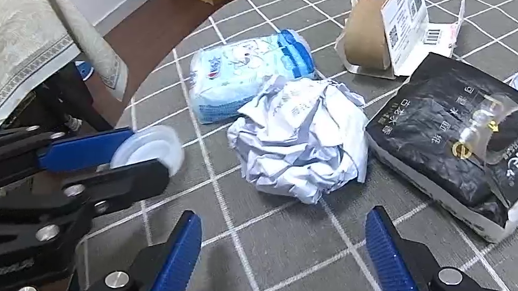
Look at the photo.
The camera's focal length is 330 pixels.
[request] Is there more horizontal room between the brown tape roll and the left edge of the photo than between it and the right edge?
[reply] yes
[request] For a loop over y counting up from 0 in top-left-origin pixel coordinates, which is reached first, the brown tape roll or the crumpled paper ball?
[reply] the brown tape roll
[request] Does a leftward nudge carry the brown tape roll toward the centre or away from the centre of the image?
[reply] toward the centre
[request] After a quarter turn clockwise of the image, which of the brown tape roll or the crumpled paper ball lies closer to the right edge?
[reply] the brown tape roll
